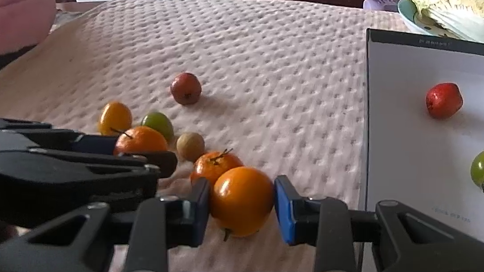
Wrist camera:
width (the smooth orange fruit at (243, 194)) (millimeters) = 26
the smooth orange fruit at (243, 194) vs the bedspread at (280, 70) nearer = smooth orange fruit
